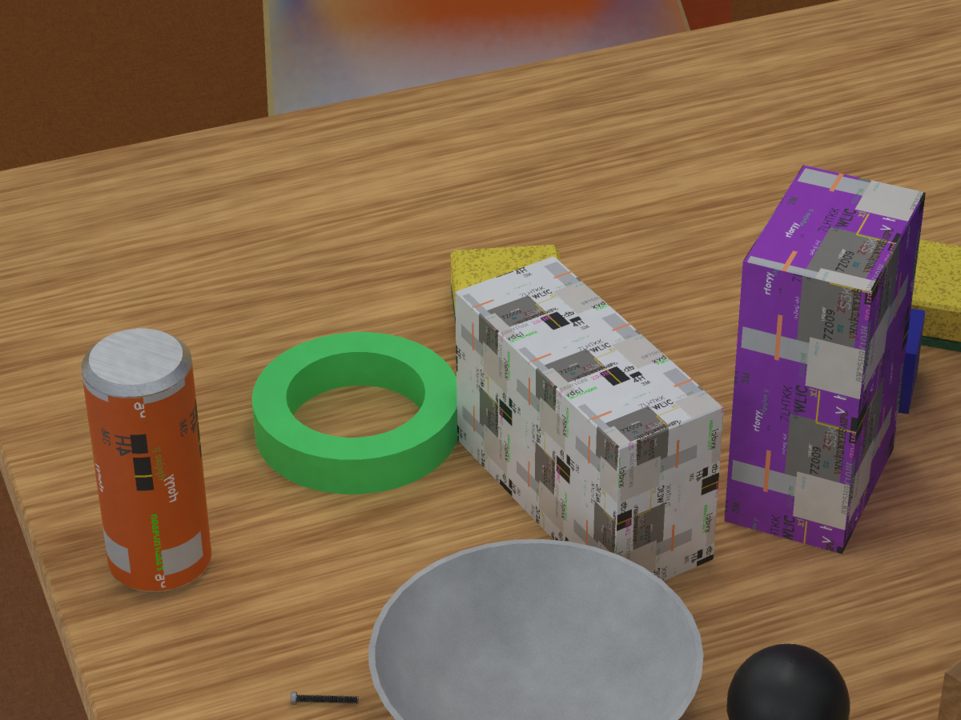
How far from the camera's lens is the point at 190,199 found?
150.0 cm

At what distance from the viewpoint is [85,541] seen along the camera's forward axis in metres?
1.243

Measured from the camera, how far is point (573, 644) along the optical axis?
1.169 m

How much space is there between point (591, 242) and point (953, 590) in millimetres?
357

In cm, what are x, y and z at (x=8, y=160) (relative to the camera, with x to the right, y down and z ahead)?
(-61.9, -26.2, 312.8)

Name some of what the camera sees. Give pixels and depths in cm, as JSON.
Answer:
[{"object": "box", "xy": [586, 419], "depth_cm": 116.1}, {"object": "can", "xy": [147, 459], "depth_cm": 115.4}]

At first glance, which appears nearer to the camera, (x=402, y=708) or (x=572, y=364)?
(x=402, y=708)

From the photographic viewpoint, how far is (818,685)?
1083 mm

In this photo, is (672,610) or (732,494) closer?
(672,610)

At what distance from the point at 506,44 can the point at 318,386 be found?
116.0 centimetres

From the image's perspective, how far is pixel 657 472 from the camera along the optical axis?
116.6 cm

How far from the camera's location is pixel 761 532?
1.245m

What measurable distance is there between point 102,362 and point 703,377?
0.370 meters

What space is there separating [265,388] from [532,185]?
0.283 m

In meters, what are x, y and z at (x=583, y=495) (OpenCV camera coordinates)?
(0.051, 0.068, 1.192)

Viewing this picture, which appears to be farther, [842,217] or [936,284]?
[936,284]

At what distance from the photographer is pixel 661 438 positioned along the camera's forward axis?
1154 millimetres

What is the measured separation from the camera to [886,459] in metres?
1.284
